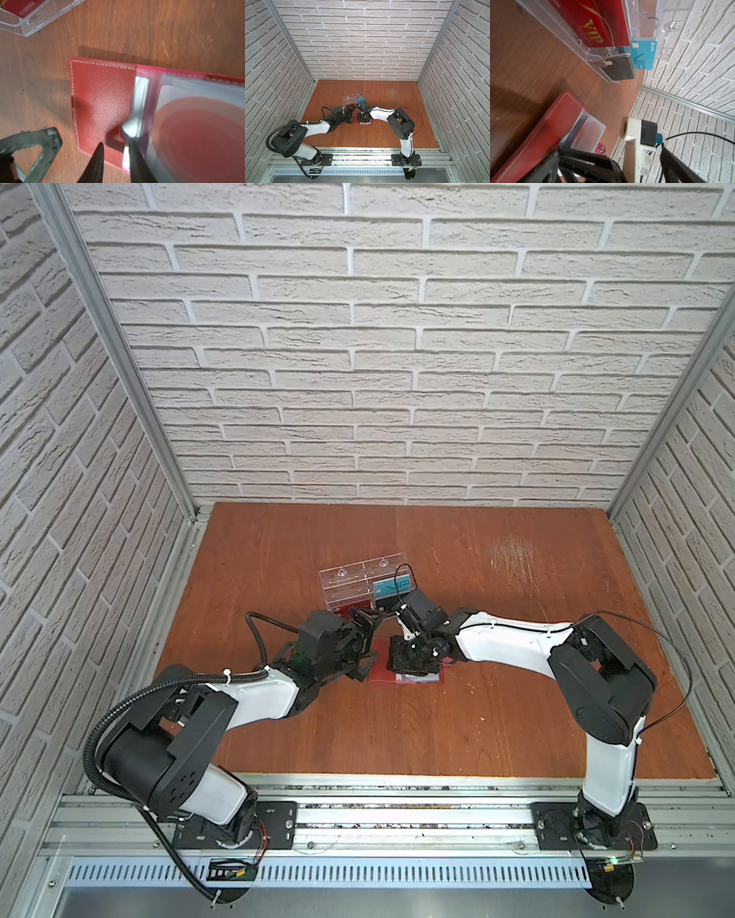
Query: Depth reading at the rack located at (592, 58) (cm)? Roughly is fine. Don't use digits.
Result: thirteen centimetres
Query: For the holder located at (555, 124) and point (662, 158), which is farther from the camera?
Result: the holder located at (555, 124)
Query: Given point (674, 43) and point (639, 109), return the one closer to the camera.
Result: point (674, 43)
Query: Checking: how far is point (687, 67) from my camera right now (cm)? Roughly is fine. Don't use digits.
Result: fifty-four centimetres
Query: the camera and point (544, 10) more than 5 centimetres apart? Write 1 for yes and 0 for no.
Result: 1
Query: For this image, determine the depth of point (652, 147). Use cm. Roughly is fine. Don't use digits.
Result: fourteen centimetres
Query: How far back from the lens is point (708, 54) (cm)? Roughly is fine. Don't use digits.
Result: forty-five centimetres
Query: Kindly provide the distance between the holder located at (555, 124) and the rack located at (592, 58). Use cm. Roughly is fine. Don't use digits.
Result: eight centimetres
